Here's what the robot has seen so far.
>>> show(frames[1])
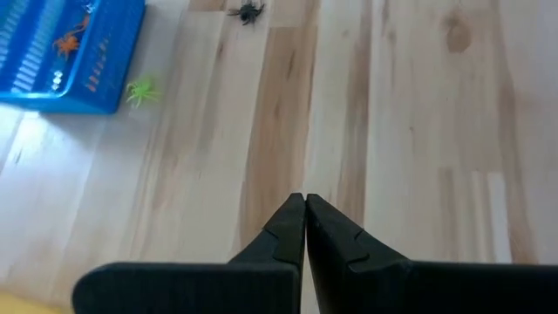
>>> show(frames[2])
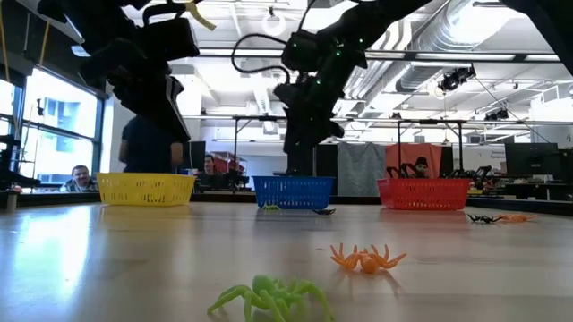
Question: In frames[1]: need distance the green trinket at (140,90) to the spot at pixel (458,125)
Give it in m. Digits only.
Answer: 0.258

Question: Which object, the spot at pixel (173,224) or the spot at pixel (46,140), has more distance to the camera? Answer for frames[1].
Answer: spot at pixel (46,140)

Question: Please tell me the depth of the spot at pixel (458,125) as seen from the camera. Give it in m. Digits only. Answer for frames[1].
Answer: 0.199

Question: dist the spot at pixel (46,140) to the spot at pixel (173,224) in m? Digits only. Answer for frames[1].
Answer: 0.151

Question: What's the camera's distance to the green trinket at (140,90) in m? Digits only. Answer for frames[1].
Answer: 0.249

